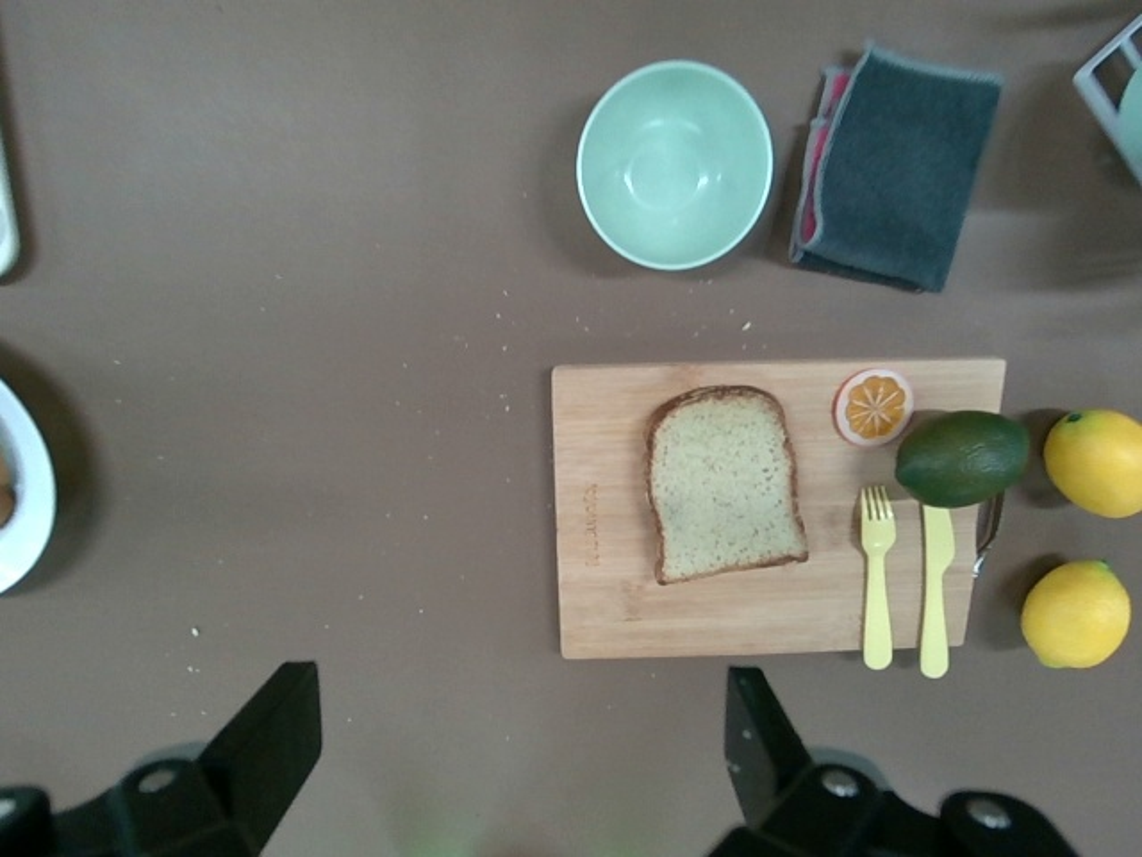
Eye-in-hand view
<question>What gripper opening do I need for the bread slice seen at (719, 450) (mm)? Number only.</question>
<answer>107</answer>
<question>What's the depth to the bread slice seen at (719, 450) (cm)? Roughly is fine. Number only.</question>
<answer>49</answer>
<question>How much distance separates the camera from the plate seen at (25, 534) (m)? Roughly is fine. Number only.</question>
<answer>0.52</answer>
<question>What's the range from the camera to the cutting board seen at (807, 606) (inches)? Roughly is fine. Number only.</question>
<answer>22</answer>
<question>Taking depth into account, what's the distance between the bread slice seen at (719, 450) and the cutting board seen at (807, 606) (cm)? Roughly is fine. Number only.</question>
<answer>16</answer>
